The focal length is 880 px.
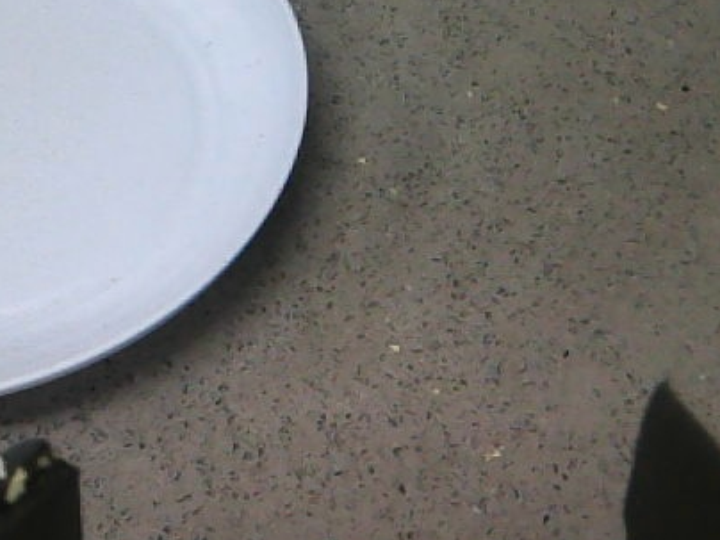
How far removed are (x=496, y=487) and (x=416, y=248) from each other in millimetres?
83

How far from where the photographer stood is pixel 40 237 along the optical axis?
28.2 cm

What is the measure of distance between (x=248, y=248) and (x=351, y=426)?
7.0 centimetres

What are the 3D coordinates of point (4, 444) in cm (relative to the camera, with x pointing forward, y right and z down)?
(25.1, -10.2, 5.0)

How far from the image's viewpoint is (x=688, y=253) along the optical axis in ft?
1.01

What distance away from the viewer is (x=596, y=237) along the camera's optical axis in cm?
30.6

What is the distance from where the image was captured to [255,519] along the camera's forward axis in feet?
0.81

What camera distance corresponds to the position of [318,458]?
257 mm

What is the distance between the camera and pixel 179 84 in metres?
0.32

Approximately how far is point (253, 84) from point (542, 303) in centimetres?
12.5

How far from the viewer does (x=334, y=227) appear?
11.77 inches

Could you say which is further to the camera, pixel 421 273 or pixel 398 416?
pixel 421 273

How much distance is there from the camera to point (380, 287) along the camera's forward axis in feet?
0.95

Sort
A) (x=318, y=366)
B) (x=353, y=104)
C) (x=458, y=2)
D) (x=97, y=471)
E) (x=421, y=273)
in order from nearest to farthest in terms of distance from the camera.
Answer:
(x=97, y=471)
(x=318, y=366)
(x=421, y=273)
(x=353, y=104)
(x=458, y=2)

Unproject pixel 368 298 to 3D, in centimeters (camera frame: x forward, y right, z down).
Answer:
(28.6, 0.3, 0.9)

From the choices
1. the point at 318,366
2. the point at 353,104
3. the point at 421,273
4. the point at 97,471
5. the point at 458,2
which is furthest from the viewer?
the point at 458,2

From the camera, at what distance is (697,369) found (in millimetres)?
284

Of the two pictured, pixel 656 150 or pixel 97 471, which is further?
pixel 656 150

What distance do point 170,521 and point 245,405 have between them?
0.129ft

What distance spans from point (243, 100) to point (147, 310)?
0.306ft

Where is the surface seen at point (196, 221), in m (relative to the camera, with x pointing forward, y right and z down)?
(0.283, -0.053, -0.016)

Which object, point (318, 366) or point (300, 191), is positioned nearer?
point (318, 366)

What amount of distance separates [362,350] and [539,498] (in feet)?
0.22
